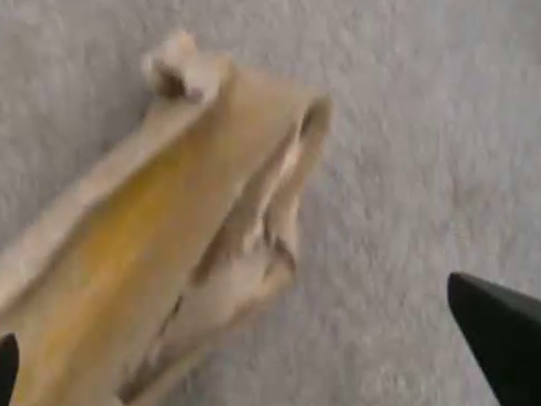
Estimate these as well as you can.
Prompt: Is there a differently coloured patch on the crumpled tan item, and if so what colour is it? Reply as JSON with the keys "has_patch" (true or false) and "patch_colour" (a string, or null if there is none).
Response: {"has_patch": true, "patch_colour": "yellow"}

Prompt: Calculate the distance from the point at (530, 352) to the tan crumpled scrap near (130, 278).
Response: 9.4cm

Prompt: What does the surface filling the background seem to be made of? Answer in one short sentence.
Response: It looks like short-pile carpet.

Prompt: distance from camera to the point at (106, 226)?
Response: 14.9cm

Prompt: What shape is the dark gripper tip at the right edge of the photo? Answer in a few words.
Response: Pointed, like a wedge

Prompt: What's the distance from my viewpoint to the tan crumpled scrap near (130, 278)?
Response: 14.6cm

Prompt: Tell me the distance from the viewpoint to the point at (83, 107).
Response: 18.7cm

